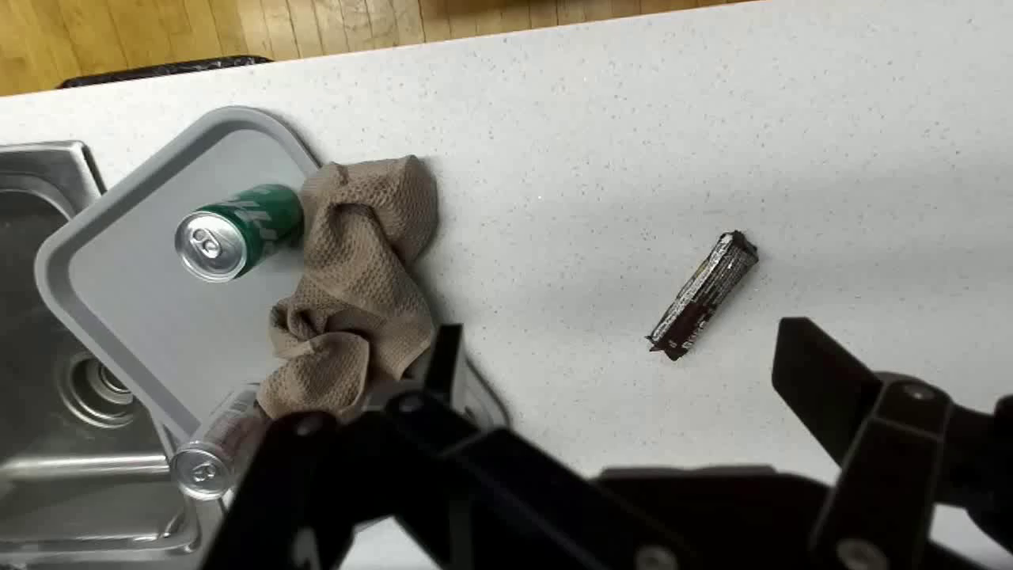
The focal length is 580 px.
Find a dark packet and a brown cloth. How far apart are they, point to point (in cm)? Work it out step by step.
Dark packet: pixel (702, 297), depth ≈ 49.4 cm
Brown cloth: pixel (364, 260), depth ≈ 46.2 cm
Offset across the image ≈ 28.2 cm
Depth offset = 49.4 - 46.2 = 3.2 cm
Distance = √(offset across the image² + depth offset²) = √(28.2² + 3.2²) = 28.4 cm
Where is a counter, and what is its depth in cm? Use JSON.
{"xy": [601, 157], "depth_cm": 48.3}
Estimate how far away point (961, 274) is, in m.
0.497
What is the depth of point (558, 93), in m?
0.467
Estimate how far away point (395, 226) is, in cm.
46.6
